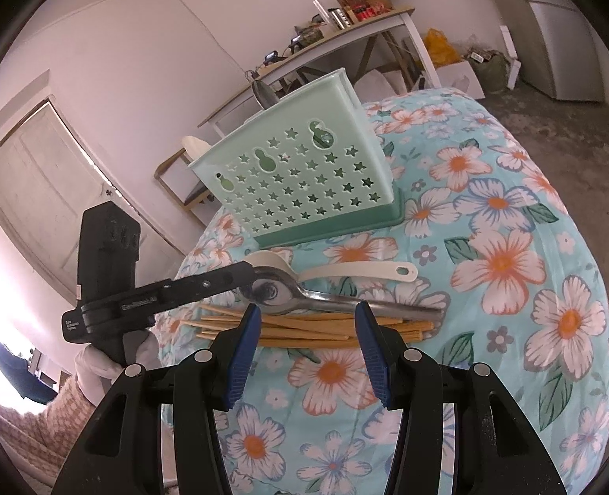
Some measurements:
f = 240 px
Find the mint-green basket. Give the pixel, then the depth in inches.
(303, 180), 8 inches
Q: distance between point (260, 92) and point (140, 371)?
~8 inches
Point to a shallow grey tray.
not in the image
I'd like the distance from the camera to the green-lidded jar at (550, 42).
not found
